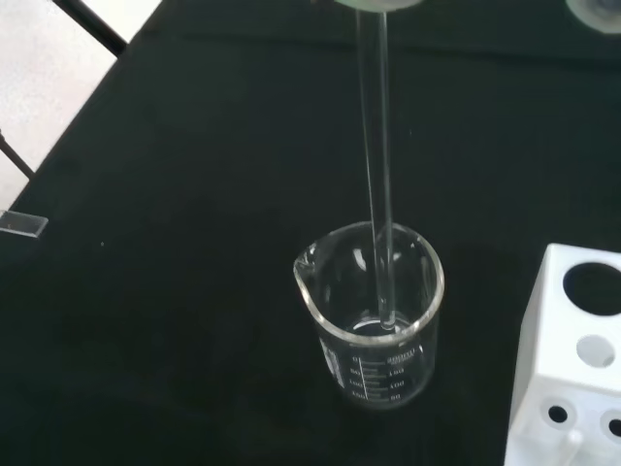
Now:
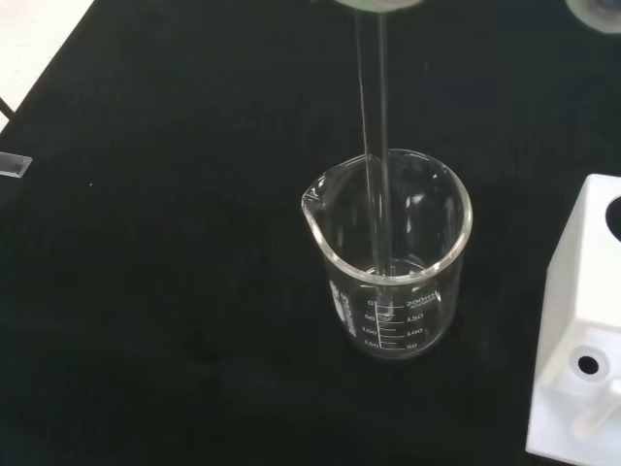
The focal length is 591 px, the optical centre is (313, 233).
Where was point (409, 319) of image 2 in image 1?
[391, 374]
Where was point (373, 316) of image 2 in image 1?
[358, 371]
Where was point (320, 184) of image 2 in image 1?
[311, 252]
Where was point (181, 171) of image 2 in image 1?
[186, 231]
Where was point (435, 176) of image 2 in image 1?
[412, 245]
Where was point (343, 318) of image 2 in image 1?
[332, 372]
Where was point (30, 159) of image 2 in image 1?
[46, 220]
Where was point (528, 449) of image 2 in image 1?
out of view
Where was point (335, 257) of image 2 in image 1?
[321, 319]
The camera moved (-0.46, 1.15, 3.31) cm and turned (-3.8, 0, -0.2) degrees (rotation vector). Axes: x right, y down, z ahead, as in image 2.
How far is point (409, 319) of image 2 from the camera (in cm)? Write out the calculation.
In image 1: (391, 374)
Lens distortion: small
With the camera's turn undone = (391, 374) rotated by (3.8, 0, 0.2) degrees = (390, 333)
Disparity in x = 390 − 409 = -19 px
Pixels from centre = 390 − 313 = 77 px
Depth = (focal length × move right − pixels from centre × move ahead) ÷ disparity = (591 × (-0.46) − 77 × 3.31) ÷ (-19) = (-271.86 − 254.87) ÷ (-19) = -526.73 ÷ (-19) = 27.7 cm
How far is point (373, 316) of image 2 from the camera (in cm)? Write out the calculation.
In image 1: (358, 371)
Lens distortion: small
With the camera's turn undone = (358, 371) rotated by (3.8, 0, 0.2) degrees = (357, 330)
Disparity in x = 357 − 373 = -16 px
Pixels from centre = 357 − 313 = 44 px
Depth = (focal length × move right − pixels from centre × move ahead) ÷ disparity = (591 × (-0.46) − 44 × 3.31) ÷ (-16) = (-271.86 − 145.64) ÷ (-16) = -417.5 ÷ (-16) = 26.1 cm
